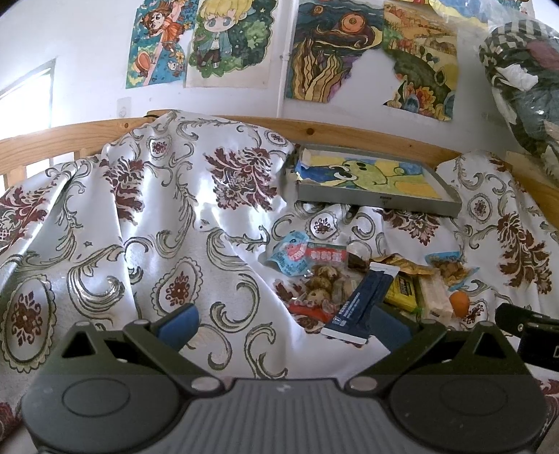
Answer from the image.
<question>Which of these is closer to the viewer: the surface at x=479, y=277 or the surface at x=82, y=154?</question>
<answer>The surface at x=479, y=277.</answer>
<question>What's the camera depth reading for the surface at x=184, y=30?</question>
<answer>655 millimetres.</answer>
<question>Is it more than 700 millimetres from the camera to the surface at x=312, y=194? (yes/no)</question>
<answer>No.</answer>
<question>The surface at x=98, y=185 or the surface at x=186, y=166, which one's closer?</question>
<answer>The surface at x=98, y=185.</answer>
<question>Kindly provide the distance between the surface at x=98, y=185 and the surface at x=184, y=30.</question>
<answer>681 millimetres.</answer>
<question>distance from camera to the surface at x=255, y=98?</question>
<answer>729 millimetres.</answer>
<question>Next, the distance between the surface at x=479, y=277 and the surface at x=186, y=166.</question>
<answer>530 millimetres.</answer>
